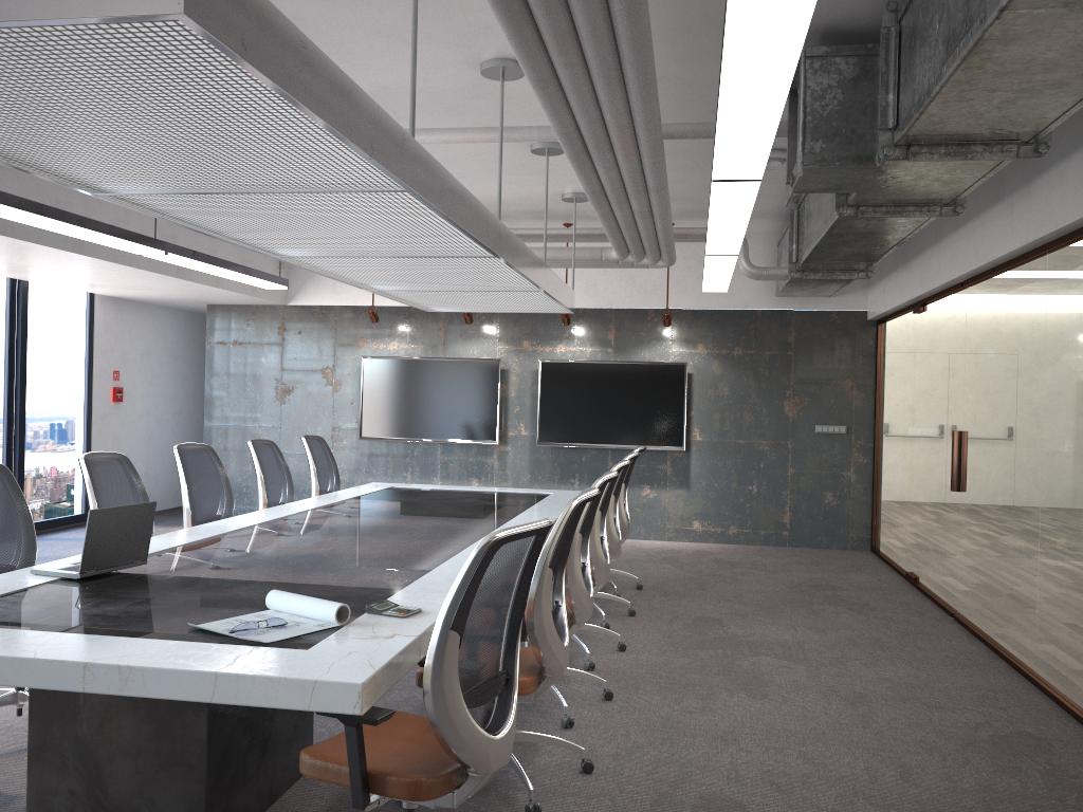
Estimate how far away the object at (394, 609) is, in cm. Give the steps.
Edge pixels: (368, 605), (418, 612)
True size ~ 17.9 cm
Size in pixels = sqrt((418 - 368)**2 + (612 - 605)**2) = 50 px
Focal length ~ 940 px
Depth = focal length * true size / size in pixels = 940 * 17.9 / 50 = 336.5 cm
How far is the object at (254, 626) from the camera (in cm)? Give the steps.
Edge pixels: (229, 630), (285, 621)
True size ~ 18.0 cm
Size in pixels = sqrt((285 - 229)**2 + (630 - 621)**2) = 57 px
Depth = focal length * true size / size in pixels = 940 * 18.0 / 57 = 296.8 cm
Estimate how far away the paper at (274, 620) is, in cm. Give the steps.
Edge pixels: (191, 625), (350, 609)
True size ~ 52.3 cm
Size in pixels = sqrt((350 - 191)**2 + (625 - 609)**2) = 160 px
Depth = focal length * true size / size in pixels = 940 * 52.3 / 160 = 307.3 cm
